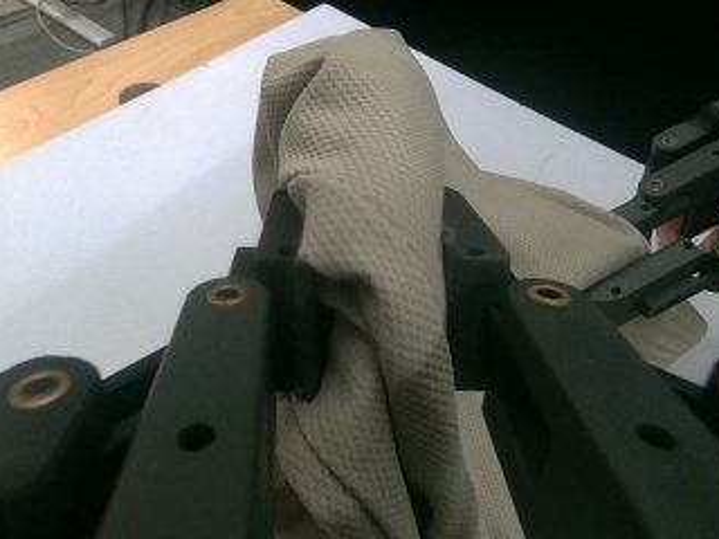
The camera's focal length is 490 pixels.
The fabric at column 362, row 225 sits 82 millimetres from the camera.
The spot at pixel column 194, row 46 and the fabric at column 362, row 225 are 498 millimetres apart.
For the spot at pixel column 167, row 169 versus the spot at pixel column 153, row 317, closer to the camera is the spot at pixel column 153, row 317.
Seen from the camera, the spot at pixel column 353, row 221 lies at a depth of 82 millimetres.
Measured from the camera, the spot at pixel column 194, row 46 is 493 millimetres away.
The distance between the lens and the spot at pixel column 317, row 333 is 89 millimetres.
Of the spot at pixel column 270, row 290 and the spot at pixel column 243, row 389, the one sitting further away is the spot at pixel column 270, row 290.
